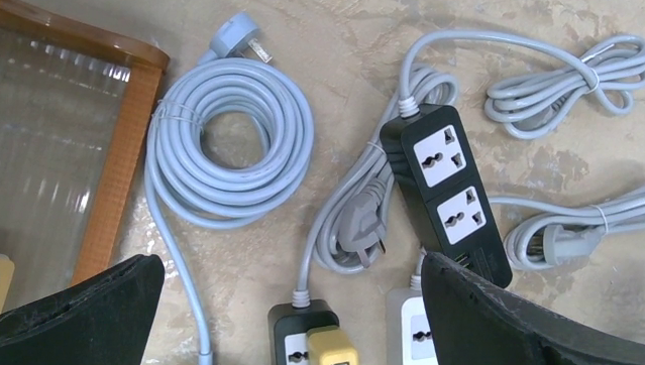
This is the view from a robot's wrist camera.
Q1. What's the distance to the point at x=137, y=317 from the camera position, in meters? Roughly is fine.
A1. about 0.12 meters

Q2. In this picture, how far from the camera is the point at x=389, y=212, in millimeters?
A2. about 357 millimeters

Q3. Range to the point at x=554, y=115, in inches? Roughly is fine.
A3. about 14 inches

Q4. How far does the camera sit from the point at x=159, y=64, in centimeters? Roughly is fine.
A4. about 29 centimeters

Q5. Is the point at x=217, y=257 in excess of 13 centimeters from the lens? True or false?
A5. true

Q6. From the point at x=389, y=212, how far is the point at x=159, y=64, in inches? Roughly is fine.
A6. about 8 inches

